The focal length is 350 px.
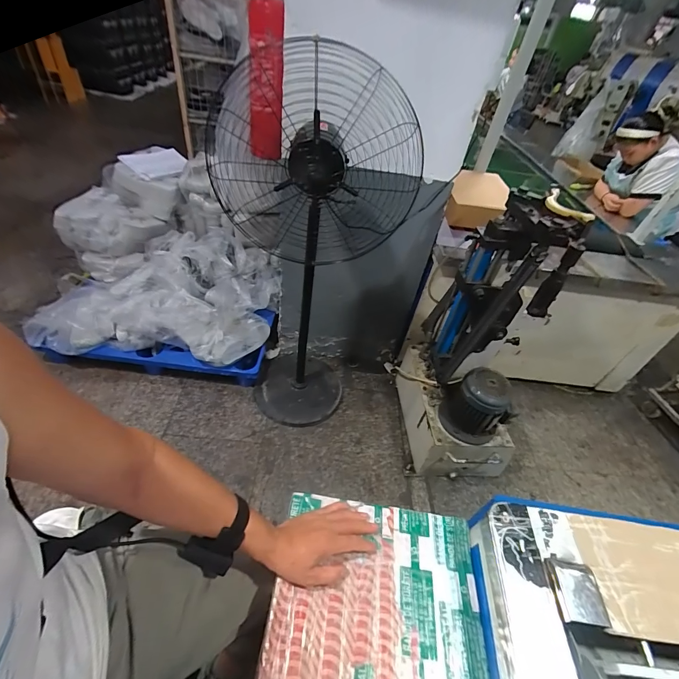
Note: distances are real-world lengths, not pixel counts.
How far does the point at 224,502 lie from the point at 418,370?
1.149 meters

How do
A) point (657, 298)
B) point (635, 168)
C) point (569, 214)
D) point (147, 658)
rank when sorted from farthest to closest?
1. point (635, 168)
2. point (657, 298)
3. point (569, 214)
4. point (147, 658)

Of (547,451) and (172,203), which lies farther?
(172,203)

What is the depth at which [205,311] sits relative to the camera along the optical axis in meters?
1.582

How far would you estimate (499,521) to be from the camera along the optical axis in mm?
569

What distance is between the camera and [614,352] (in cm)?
168.7

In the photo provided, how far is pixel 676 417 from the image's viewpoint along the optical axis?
1701mm

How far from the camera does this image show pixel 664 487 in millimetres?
1517

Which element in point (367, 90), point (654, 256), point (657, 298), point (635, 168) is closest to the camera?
point (367, 90)

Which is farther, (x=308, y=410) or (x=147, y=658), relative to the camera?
(x=308, y=410)

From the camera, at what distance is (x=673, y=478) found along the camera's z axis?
1.555 metres

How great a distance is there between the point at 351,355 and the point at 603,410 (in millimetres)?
1312

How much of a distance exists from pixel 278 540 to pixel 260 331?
1.217m

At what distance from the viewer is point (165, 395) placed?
1.570 m

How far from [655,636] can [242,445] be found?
1.278 m

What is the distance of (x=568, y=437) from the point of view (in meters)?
1.647

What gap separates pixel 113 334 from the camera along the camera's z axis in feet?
5.052

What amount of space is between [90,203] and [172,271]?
24.22 inches

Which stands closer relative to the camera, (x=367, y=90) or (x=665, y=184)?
(x=367, y=90)

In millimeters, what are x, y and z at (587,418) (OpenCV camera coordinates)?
(1225, 389, 1735)

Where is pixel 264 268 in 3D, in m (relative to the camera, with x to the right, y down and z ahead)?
(-0.417, -0.393, 1.955)

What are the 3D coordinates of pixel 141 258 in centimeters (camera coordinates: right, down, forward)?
(-106.4, -43.5, 188.7)

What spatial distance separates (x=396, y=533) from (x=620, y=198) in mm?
2100
